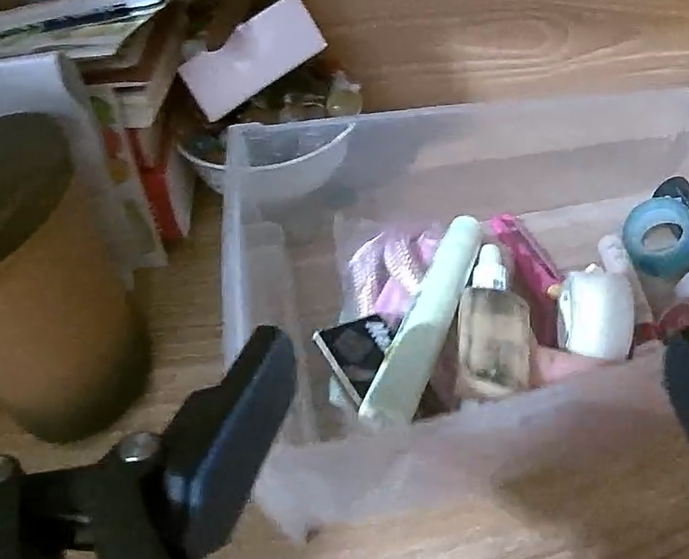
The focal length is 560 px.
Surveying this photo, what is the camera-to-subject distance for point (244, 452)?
0.300 feet

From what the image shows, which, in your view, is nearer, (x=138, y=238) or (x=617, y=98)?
(x=617, y=98)

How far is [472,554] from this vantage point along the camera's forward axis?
186mm

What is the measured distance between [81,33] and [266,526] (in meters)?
0.207

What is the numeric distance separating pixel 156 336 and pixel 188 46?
0.148 metres

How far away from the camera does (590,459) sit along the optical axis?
0.204 metres

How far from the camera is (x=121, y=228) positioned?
26.3cm

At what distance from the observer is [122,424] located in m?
0.236

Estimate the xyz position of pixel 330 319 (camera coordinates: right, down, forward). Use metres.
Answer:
(-0.007, 0.019, 0.266)

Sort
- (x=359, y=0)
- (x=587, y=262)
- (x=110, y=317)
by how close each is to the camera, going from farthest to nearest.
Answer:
(x=359, y=0)
(x=587, y=262)
(x=110, y=317)

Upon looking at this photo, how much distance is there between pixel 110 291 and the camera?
21.5cm

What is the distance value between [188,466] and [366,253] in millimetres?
164

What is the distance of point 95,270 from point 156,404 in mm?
71

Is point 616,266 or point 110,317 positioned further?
point 616,266

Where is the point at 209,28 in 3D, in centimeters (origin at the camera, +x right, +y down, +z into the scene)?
(-6.7, -11.0, 23.3)

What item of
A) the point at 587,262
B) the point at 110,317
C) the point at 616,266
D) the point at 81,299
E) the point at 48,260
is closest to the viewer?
the point at 48,260

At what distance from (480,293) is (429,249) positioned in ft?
0.158

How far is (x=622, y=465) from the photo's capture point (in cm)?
20.0

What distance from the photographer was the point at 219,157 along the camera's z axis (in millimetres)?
279

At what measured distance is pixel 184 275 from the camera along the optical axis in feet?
0.974

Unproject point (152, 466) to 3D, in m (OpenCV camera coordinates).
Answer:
(-0.031, 0.029, 0.080)

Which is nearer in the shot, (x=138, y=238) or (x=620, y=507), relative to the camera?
(x=620, y=507)

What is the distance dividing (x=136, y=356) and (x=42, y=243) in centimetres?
8.4
